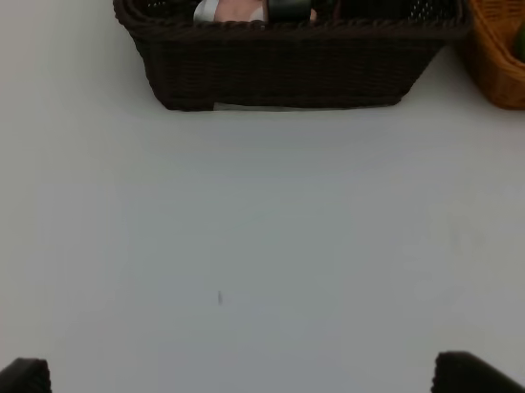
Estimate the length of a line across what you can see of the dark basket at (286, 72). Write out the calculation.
Actual size: about 25.1 cm
Edge pixels: (141, 55), (434, 55)
Size in the image = 434 - 141 = 293 px
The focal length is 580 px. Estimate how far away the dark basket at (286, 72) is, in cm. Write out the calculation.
Depth = focal length * actual size / size in the image = 580 * 25.1 / 293 = 49.7 cm
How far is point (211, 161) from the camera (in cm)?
51.7
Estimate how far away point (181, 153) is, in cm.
52.1
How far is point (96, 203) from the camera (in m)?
0.474
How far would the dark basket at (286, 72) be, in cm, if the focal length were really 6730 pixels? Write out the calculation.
Depth = focal length * actual size / size in the image = 6730 * 25.1 / 293 = 576.5 cm
